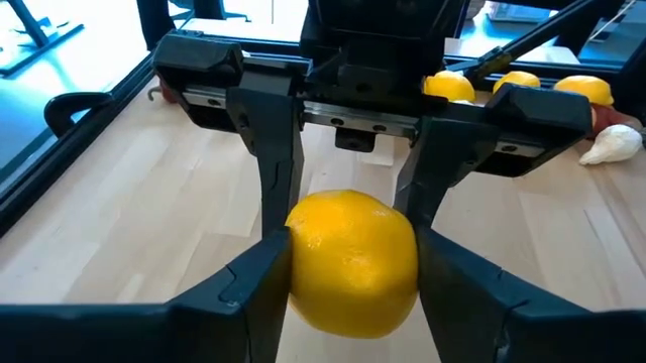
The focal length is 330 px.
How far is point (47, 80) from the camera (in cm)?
200.0
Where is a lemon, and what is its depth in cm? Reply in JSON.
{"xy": [352, 263], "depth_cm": 9.2}
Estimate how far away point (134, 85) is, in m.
0.485
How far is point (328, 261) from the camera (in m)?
0.093
